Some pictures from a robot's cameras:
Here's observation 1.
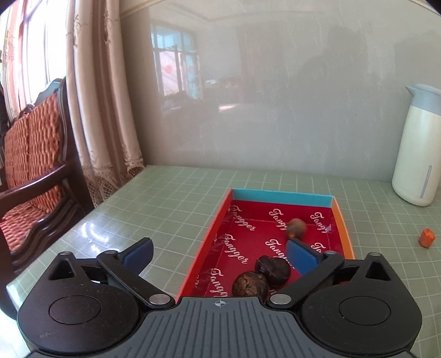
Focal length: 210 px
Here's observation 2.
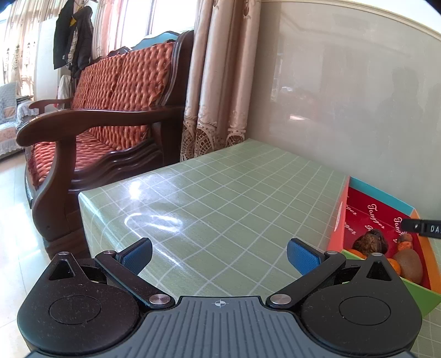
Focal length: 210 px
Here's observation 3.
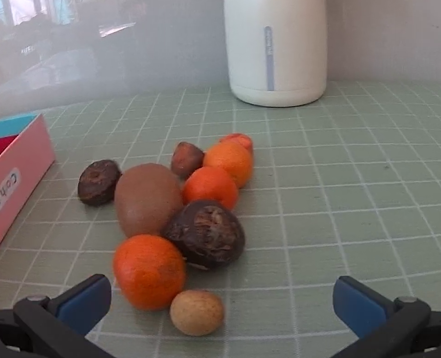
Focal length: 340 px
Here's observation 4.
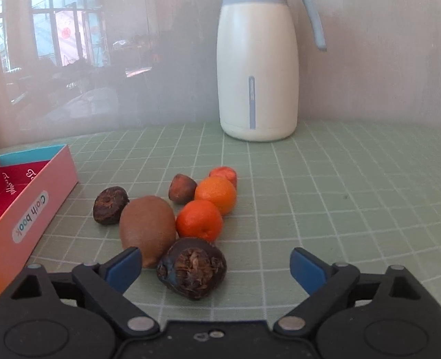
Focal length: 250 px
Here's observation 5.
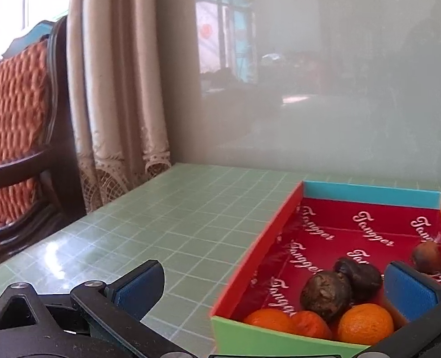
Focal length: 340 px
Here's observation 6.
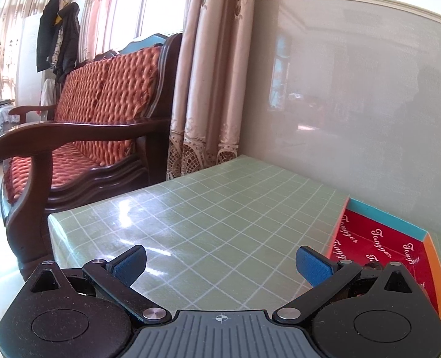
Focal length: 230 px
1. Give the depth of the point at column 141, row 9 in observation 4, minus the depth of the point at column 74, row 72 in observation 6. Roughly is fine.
-971 millimeters
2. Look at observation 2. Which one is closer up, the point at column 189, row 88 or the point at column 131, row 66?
the point at column 189, row 88
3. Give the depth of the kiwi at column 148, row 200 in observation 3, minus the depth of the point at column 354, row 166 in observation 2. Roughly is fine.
-307 millimeters
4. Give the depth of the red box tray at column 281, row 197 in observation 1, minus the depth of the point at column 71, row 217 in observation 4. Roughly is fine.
52 millimeters
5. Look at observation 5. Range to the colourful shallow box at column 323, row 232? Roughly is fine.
373 millimeters
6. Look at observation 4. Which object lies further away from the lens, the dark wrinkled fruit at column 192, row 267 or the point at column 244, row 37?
the point at column 244, row 37
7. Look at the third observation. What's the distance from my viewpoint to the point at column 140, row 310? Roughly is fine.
187 millimeters
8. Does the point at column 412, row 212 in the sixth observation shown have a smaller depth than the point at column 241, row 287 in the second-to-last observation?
no
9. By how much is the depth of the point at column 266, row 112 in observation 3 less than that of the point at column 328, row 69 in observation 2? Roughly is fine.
67 millimeters
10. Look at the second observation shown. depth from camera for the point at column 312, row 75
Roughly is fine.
509 millimeters
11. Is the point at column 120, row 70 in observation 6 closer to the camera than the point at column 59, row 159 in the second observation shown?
no
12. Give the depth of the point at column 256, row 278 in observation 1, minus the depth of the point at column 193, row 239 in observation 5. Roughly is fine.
-199 millimeters
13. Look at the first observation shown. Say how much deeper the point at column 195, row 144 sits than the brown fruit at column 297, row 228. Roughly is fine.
293 millimeters
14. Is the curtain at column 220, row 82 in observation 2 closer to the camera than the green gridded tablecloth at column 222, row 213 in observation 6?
no
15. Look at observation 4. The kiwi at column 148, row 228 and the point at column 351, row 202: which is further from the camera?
the point at column 351, row 202
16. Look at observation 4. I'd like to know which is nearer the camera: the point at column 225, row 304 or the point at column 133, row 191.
the point at column 225, row 304
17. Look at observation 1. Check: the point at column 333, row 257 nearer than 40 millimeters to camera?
no
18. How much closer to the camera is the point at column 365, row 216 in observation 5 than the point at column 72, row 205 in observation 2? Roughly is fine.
154 millimeters
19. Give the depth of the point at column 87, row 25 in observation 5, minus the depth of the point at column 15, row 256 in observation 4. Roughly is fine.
418 millimeters
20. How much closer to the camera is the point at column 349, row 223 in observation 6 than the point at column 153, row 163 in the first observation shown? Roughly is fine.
333 millimeters
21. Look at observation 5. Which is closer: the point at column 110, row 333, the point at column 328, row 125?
the point at column 110, row 333
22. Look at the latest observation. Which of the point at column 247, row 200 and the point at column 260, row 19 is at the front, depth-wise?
the point at column 247, row 200
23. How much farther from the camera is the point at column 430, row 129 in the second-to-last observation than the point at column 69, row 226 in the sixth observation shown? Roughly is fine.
225 millimeters
